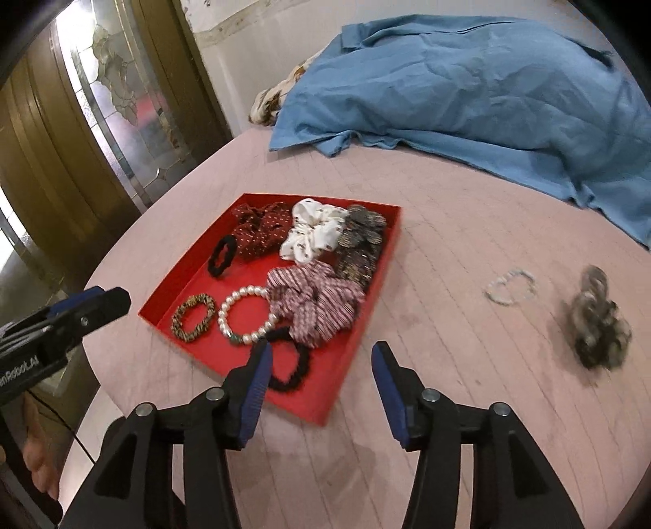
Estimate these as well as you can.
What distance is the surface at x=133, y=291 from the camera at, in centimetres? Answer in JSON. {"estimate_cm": 32.1}
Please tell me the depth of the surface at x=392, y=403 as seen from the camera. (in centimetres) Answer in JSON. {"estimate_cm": 7.9}
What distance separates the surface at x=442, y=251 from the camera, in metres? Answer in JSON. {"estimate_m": 0.256}
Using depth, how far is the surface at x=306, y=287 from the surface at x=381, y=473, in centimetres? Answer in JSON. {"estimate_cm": 16.4}
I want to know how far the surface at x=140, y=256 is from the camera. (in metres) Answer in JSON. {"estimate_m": 0.389}
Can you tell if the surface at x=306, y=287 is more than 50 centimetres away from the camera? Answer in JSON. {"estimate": false}
